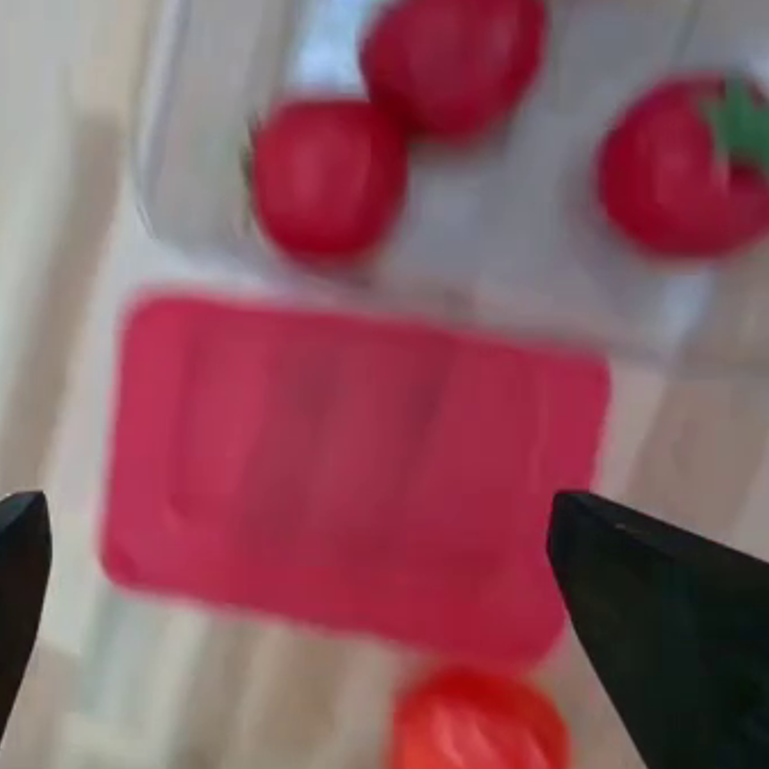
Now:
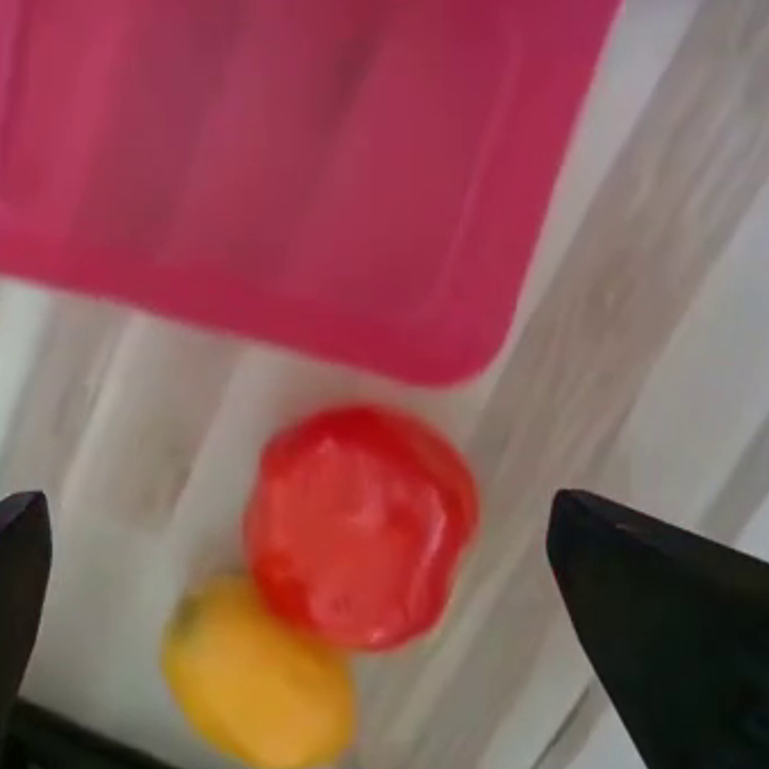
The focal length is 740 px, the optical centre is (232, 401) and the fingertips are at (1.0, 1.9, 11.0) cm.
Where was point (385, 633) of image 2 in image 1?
out of view
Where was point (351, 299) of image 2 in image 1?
[445, 575]
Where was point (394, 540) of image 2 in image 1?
out of view
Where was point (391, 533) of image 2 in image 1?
out of view
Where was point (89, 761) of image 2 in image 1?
out of view
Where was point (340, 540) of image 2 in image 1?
out of view
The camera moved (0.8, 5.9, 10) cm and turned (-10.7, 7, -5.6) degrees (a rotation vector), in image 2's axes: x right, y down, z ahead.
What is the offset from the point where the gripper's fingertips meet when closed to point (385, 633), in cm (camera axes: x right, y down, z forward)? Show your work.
Same point in image 1: out of view, so can't triangulate
Estimated depth: about 24.0 cm
Right of the camera = (x - centre x) * depth / focal length = (385 - 232) * 24.0 / 740 = 5.0 cm
Down from the camera = (y - centre y) * depth / focal length = (633 - 401) * 24.0 / 740 = 7.5 cm
From the fingertips = (right, down, depth) - fingertips = (5.0, 7.5, 24.0) - (1.0, 1.9, 11.0) = (4.0, 5.6, 13.0) cm
If I closed now, would that point be between the fingertips? no
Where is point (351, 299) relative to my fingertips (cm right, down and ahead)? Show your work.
Same point in image 1: (445, 575)
Lens distortion: small
With the camera's turn undone = (445, 575) rotated by (10.7, -7, 5.6) degrees = (335, 446)
Disparity in y = 446 - 299 = 147 px
Pixels from centre = 446 - 401 = 45 px
Depth = (focal length * move down - pixels from centre * move ahead) / disparity = (740 * 5.9 - 45 * 10) / 147 = (4366 - 450) / 147 = 3916 / 147 = 26.6 cm
Right of the camera = (x - centre x) * depth / focal length = (351 - 232) * 26.6 / 740 = 4.3 cm
Down from the camera = (y - centre y) * depth / focal length = (299 - 401) * 26.6 / 740 = -3.7 cm
From the fingertips = (right, down, depth) - fingertips = (4.3, -3.7, 26.6) - (1.0, 1.9, 11.0) = (3.3, -5.6, 15.6) cm
If I closed now, would that point be between the fingertips? no
